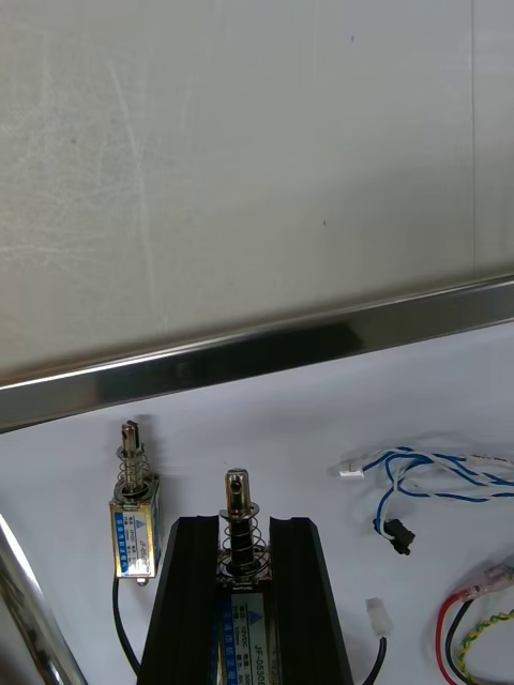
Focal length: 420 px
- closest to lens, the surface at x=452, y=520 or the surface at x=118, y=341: the surface at x=118, y=341
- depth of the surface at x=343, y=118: 0.115 m
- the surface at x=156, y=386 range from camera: 0.128 m
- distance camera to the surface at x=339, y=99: 0.114 m
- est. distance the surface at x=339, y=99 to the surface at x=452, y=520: 0.150 m
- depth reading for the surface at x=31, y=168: 0.115 m
